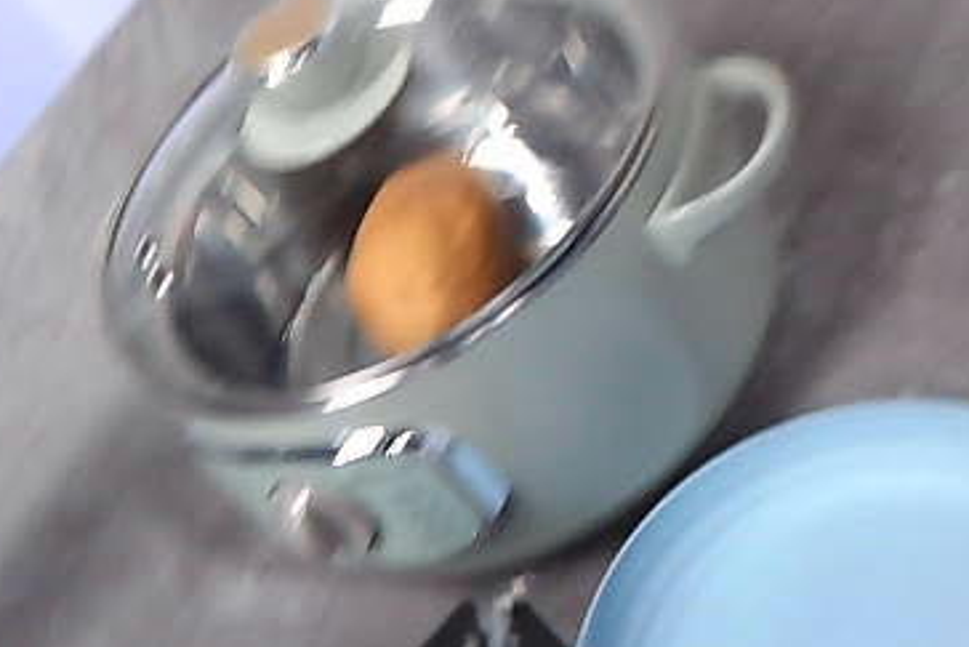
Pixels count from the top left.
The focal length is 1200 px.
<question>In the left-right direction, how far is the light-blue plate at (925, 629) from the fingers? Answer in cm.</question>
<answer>14.0 to the right</answer>
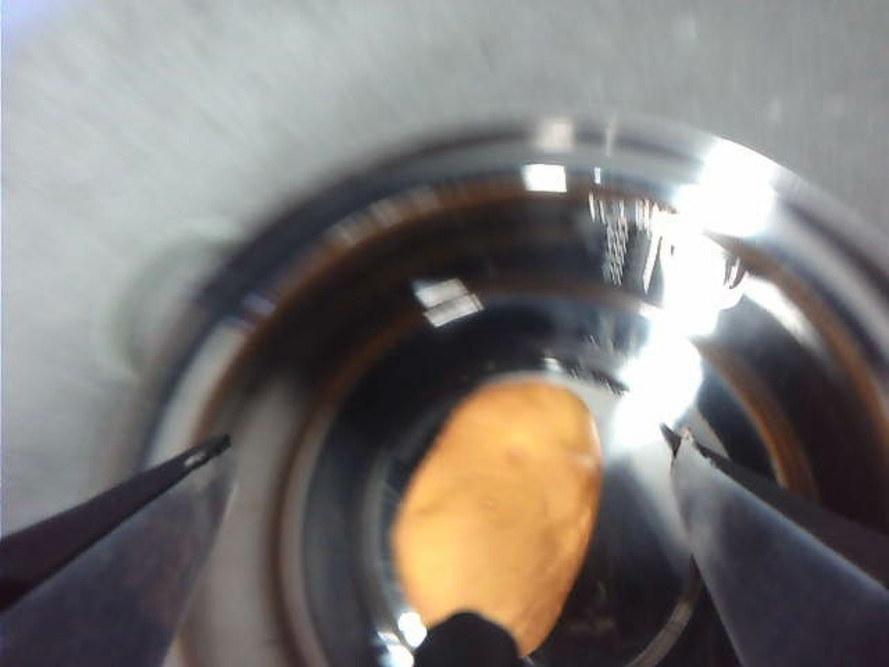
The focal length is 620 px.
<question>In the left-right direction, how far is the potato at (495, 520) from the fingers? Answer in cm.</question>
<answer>1.1 to the right</answer>
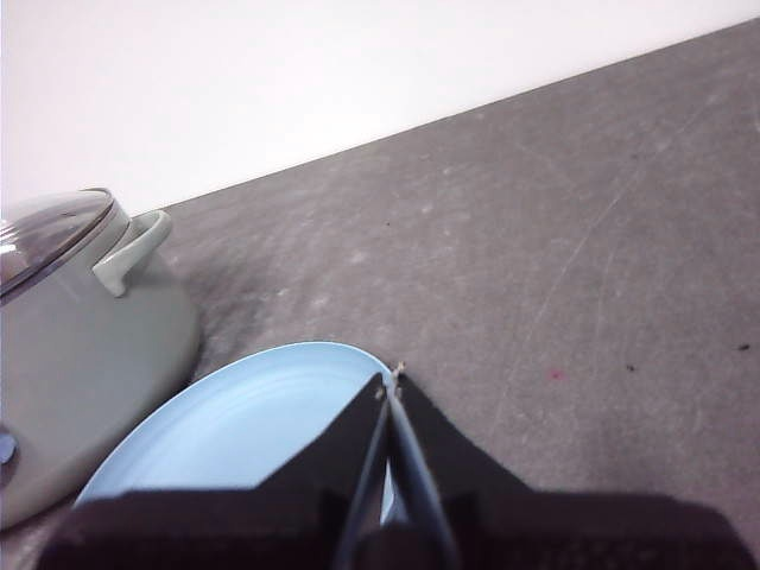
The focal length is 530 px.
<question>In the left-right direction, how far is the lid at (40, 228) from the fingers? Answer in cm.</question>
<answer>28.1 to the left</answer>
